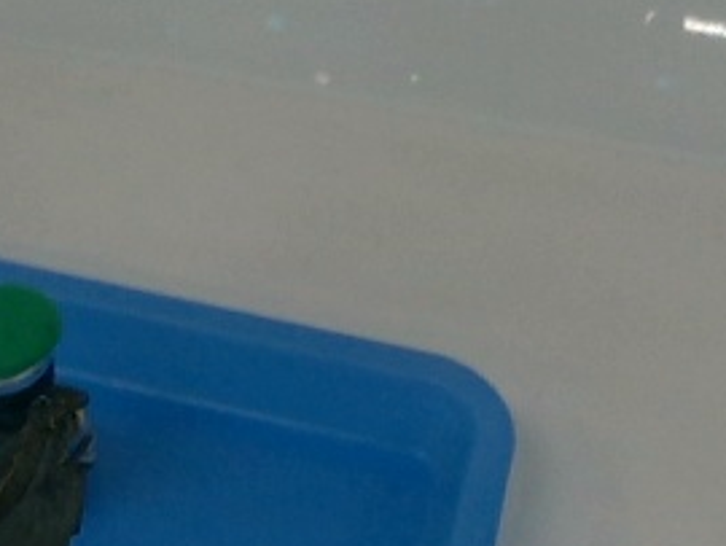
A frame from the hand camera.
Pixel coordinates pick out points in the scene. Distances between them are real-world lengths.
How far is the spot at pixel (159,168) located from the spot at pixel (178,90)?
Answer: 7.6 cm
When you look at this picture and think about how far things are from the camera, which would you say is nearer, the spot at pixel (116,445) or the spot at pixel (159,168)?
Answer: the spot at pixel (116,445)
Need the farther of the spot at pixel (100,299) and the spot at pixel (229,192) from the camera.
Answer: the spot at pixel (229,192)
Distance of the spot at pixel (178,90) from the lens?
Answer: 59.5 cm
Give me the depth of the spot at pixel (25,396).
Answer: 33.7 cm
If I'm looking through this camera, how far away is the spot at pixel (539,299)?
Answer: 47.0 cm
